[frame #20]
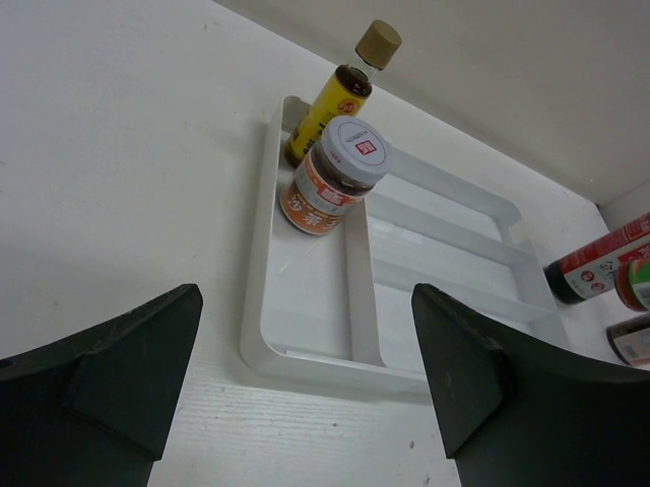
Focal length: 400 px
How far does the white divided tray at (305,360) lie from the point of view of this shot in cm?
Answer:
25.6cm
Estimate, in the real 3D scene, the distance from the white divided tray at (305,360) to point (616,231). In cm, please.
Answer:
45.0cm
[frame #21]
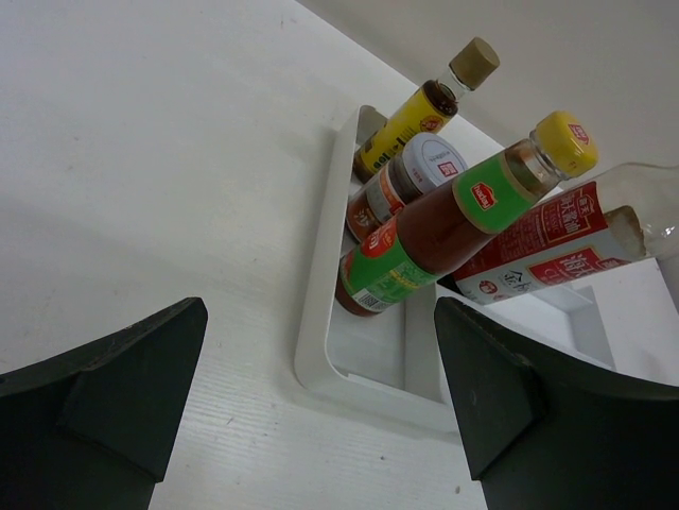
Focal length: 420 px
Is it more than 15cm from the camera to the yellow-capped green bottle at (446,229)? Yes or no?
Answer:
yes
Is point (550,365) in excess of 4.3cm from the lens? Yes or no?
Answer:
yes
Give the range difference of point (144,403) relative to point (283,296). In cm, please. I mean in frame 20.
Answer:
-21.7cm
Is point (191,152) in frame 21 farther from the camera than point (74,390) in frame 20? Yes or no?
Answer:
yes
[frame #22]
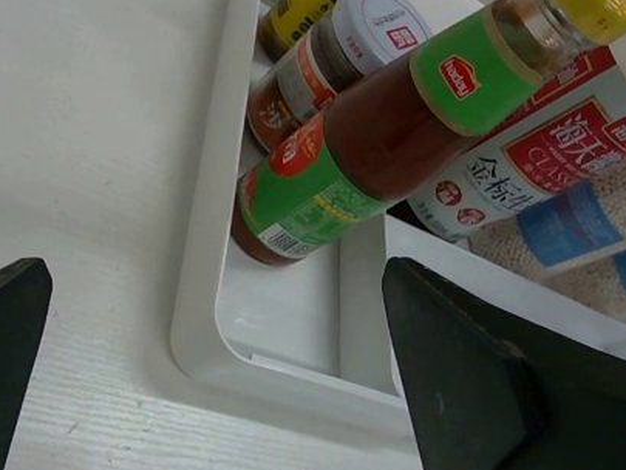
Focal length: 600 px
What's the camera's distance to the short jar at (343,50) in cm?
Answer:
28.3cm
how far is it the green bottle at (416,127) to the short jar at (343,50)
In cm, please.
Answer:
7.5cm
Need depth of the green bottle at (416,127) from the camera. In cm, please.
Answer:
22.8cm
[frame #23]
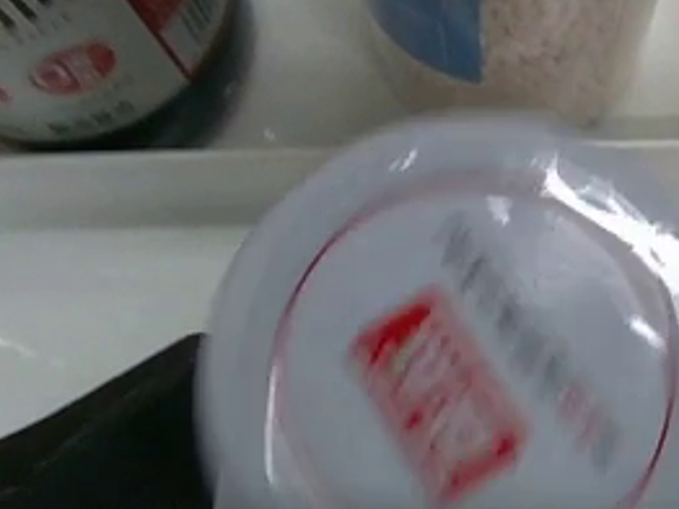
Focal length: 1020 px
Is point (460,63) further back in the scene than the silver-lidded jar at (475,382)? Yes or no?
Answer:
yes
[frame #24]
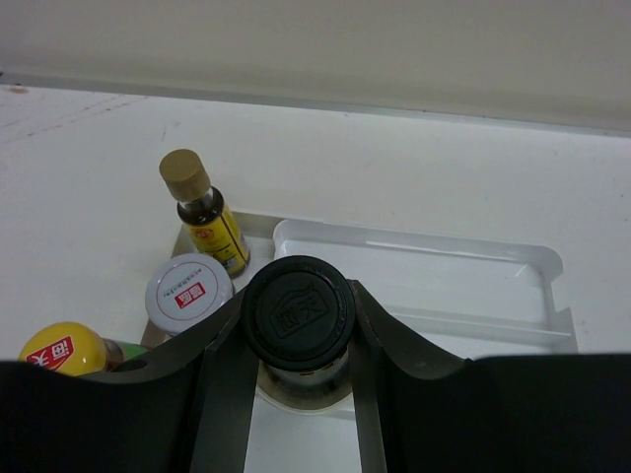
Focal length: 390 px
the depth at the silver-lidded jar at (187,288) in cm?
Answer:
27.7cm
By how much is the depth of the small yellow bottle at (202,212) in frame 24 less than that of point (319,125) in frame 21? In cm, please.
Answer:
11.9cm
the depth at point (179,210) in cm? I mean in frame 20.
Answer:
31.6cm
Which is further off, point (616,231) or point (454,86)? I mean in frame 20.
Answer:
point (454,86)
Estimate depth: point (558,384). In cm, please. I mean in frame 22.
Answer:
7.5cm
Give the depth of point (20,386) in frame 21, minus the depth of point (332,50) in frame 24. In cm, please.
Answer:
-38.2cm
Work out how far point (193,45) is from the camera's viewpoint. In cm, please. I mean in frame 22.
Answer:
34.5cm
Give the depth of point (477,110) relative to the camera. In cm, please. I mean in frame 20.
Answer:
66.1cm
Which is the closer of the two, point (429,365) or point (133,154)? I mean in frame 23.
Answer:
point (429,365)
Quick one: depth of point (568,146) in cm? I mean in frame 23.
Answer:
11.2cm
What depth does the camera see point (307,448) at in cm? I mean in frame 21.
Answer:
25.7cm
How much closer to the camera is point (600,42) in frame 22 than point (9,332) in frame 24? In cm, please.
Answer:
16.6cm
